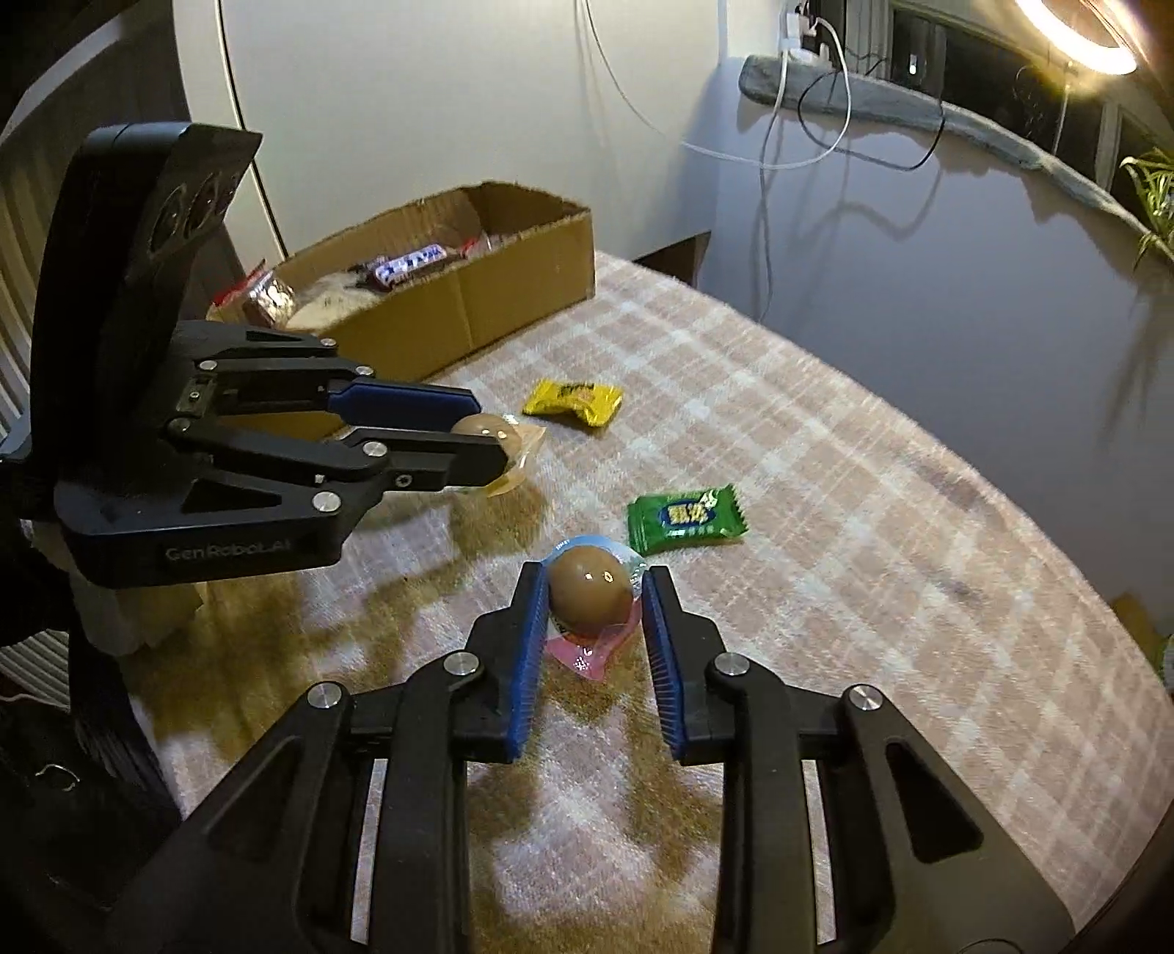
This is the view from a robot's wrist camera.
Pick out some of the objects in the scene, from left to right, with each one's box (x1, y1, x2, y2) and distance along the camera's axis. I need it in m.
1. cardboard box: [235, 182, 595, 439], 0.227 m
2. yellow candy packet: [523, 379, 623, 428], 0.216 m
3. green candy packet: [627, 484, 747, 556], 0.176 m

